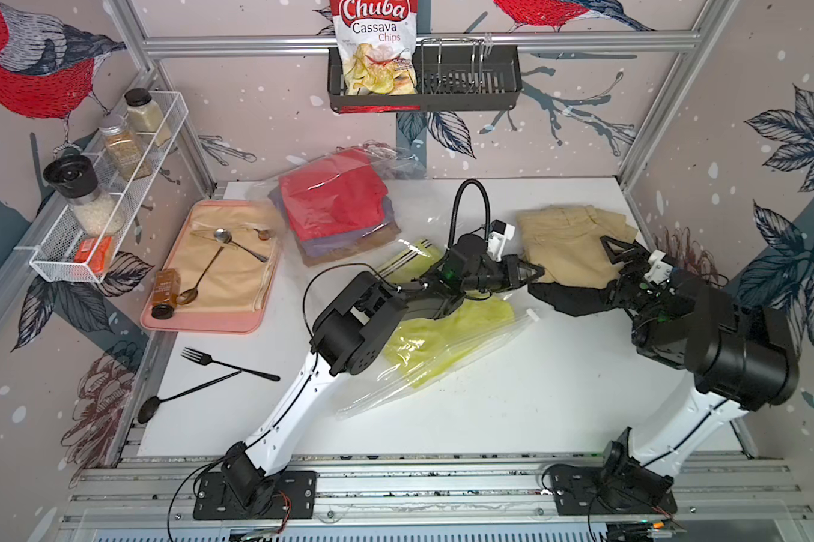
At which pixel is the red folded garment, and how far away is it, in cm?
(339, 192), 107.6 cm
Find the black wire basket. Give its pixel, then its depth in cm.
(454, 74), 109.4 cm
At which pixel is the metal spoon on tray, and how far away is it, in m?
(226, 238), 1.096 m
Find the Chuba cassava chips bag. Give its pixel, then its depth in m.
(376, 31), 0.838 m
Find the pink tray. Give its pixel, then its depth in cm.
(219, 277), 103.2 cm
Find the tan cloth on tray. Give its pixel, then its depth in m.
(227, 253), 1.078 m
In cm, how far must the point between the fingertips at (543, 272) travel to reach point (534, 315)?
9.2
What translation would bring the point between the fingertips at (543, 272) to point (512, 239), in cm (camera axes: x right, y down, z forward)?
-6.5, -7.0, 0.3
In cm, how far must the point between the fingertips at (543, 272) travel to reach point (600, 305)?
14.8
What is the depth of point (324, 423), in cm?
83.1
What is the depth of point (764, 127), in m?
0.802
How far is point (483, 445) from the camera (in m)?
0.810
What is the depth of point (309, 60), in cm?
101.1
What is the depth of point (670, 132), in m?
1.096
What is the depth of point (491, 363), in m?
0.904
